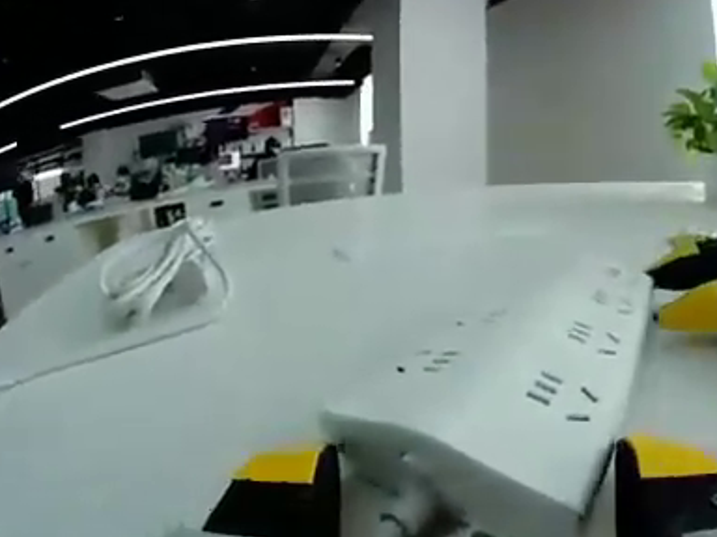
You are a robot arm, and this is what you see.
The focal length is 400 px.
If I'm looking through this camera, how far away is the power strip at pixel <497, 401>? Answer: about 10.4 centimetres
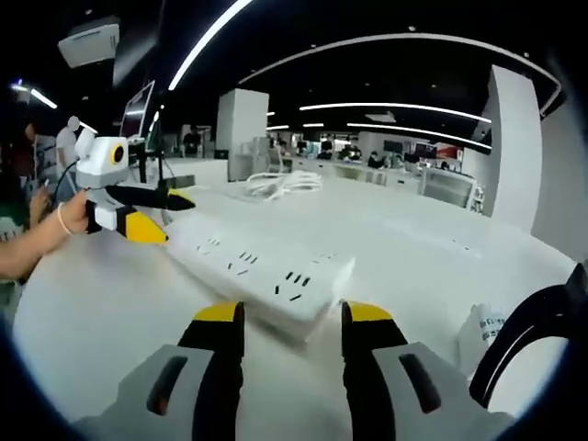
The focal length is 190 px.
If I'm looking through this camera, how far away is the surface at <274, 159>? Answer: about 341.4 centimetres
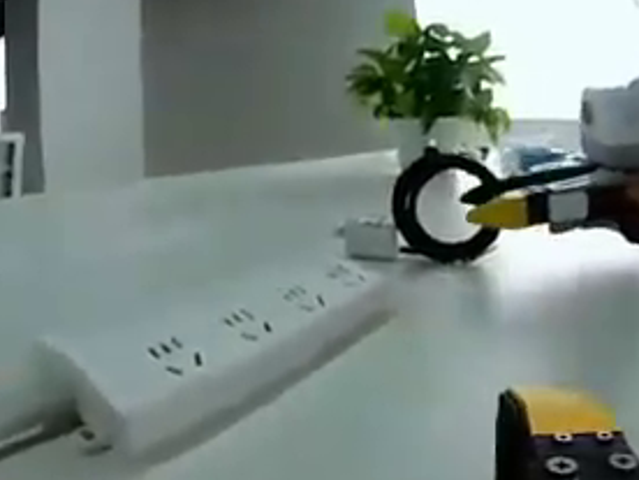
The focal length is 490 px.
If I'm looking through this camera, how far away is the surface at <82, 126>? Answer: about 229.3 centimetres
